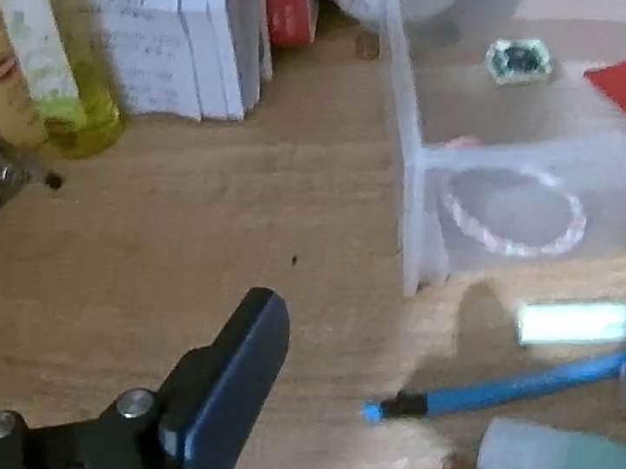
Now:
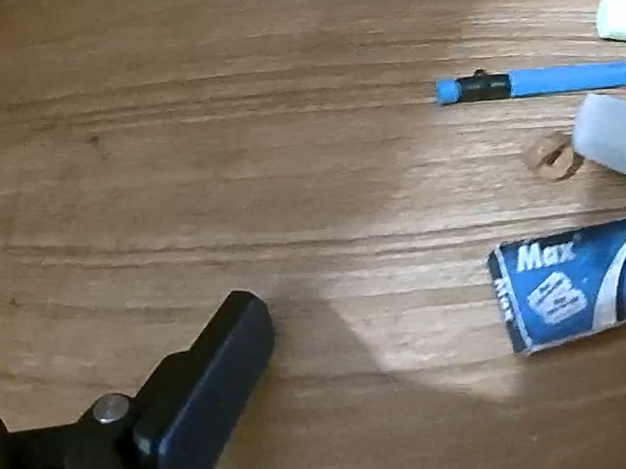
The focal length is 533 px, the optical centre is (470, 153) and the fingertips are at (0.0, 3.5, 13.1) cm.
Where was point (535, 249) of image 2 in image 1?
out of view
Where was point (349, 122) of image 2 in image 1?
[289, 432]
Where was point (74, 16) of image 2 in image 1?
[53, 274]
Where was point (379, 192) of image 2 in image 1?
out of view
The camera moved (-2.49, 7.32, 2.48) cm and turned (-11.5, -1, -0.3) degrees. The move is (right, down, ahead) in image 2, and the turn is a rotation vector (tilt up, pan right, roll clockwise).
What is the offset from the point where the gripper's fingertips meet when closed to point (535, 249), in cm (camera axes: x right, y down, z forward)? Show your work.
Match in image 1: out of view, so can't triangulate
Depth ~ 12.7 cm
Right of the camera = (x - centre x) * depth / focal length = (535 - 470) * 12.7 / 533 = 1.5 cm
Down from the camera = (y - centre y) * depth / focal length = (249 - 153) * 12.7 / 533 = 2.3 cm
Offset = (right, down, depth) - fingertips = (1.5, 2.3, 12.7) - (0.0, 3.5, 13.1) = (1.5, -1.2, -0.4) cm
Would the fingertips close on that exact spot? maybe
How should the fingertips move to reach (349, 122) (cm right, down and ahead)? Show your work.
Match in image 1: (289, 432)
Lens distortion: too large to triangulate
Depth ~ 15.4 cm
Right of the camera = (x - centre x) * depth / focal length = (349 - 470) * 15.4 / 533 = -3.5 cm
Down from the camera = (y - centre y) * depth / focal length = (122 - 153) * 15.4 / 533 = -0.9 cm
Offset = (right, down, depth) - fingertips = (-3.5, -0.9, 15.4) - (0.0, 3.5, 13.1) = (-3.5, -4.4, 2.3) cm
Would the fingertips close on that exact spot? no
